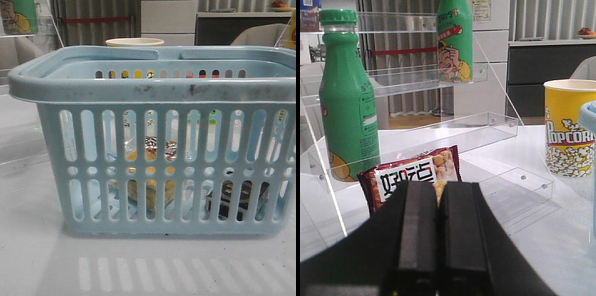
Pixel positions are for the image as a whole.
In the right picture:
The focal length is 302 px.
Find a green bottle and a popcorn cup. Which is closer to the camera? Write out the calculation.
Green bottle: at (347, 105), depth ≈ 35.5 cm
Popcorn cup: at (568, 129), depth ≈ 56.2 cm
Depths: 35.5 < 56.2
Closer: green bottle
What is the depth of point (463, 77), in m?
0.546
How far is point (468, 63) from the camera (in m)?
0.548
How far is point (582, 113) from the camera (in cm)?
35.4
